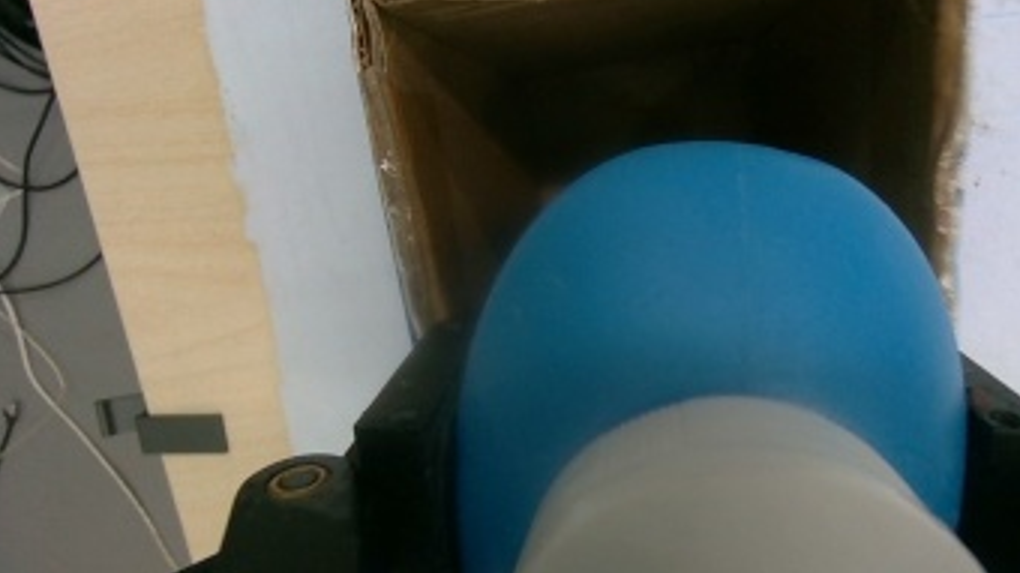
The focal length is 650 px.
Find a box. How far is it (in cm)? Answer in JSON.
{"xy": [619, 85], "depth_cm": 26.9}
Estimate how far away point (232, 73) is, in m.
0.277
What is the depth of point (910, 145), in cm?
11.9
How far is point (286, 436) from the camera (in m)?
0.325
